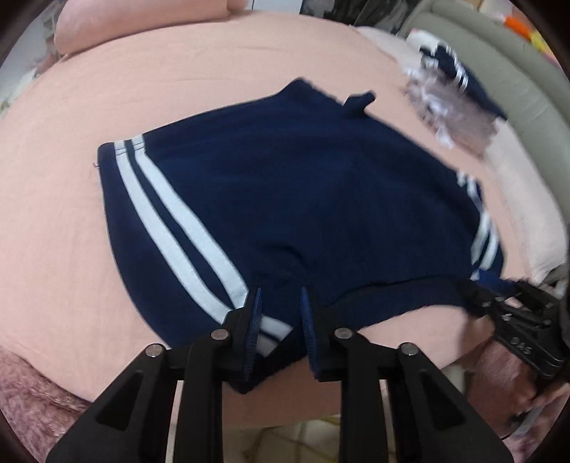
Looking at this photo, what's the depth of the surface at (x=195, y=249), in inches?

5.4 in

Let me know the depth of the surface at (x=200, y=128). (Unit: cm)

18.5 cm

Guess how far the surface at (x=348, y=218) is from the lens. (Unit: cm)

16.3 cm

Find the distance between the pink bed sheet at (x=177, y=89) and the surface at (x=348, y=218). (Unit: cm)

28.3 cm

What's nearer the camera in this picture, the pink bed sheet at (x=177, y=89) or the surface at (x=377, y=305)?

the surface at (x=377, y=305)

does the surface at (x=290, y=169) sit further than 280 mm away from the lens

no

